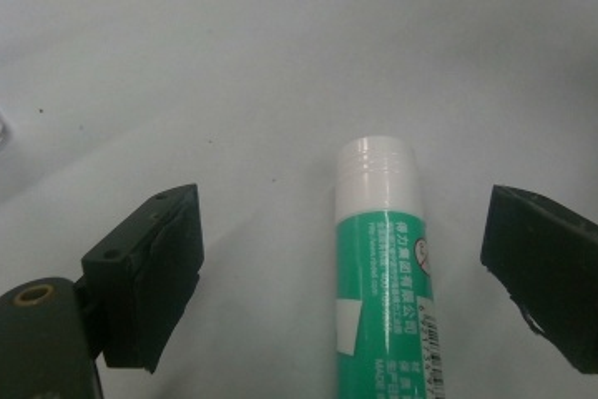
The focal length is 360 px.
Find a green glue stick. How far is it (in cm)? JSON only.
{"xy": [381, 291], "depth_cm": 8.7}
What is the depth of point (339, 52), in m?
0.16
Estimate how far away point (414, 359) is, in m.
0.08
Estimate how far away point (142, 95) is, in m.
0.14
